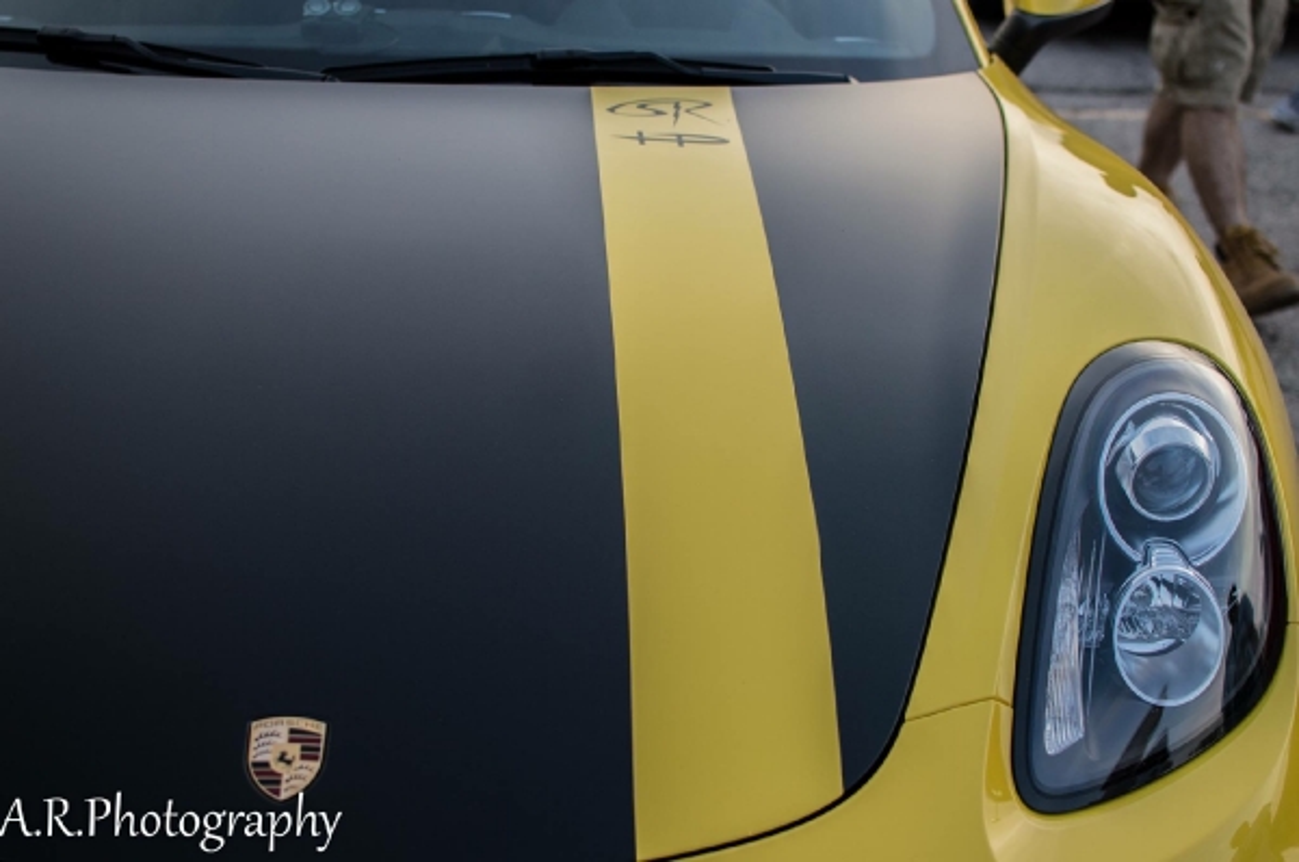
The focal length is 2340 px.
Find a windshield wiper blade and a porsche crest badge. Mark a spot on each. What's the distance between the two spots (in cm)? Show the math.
Windshield wiper blade: at (576, 68), depth ≈ 243.7 cm
Porsche crest badge: at (284, 754), depth ≈ 171.9 cm
Offset in the image plane ≈ 64.4 cm
Depth offset = 243.7 - 171.9 = 71.8 cm
Straight-line distance = sqrt(offset in the image plane^2 + depth offset^2) = sqrt(64.4^2 + 71.8^2) = 96.4 cm
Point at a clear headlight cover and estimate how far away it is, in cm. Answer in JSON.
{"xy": [1146, 579], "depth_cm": 187.4}
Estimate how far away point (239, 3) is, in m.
2.521
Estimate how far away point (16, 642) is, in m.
1.771
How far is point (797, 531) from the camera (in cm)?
188.3
